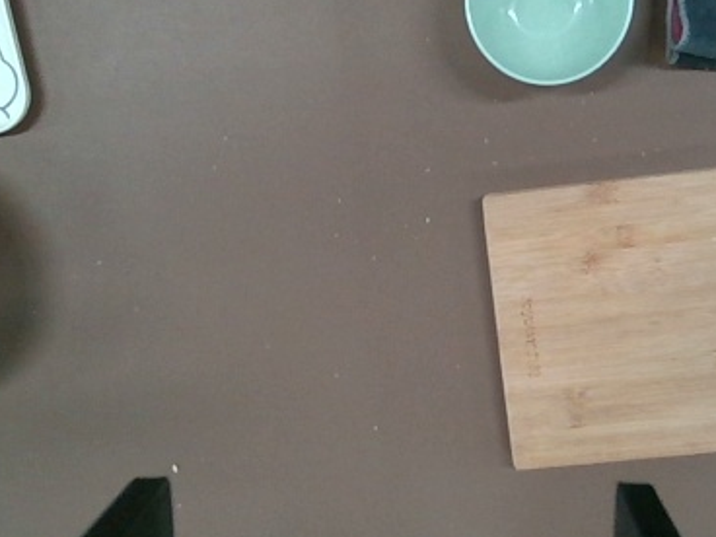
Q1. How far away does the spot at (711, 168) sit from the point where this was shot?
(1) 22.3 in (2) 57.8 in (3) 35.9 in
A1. (1) 22.3 in

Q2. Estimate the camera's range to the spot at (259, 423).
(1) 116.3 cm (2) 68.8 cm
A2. (2) 68.8 cm

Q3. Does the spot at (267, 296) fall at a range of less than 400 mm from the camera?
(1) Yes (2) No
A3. (2) No

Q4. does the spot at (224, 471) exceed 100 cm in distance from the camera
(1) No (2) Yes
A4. (1) No

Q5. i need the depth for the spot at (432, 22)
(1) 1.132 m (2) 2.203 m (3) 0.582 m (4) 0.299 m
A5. (3) 0.582 m

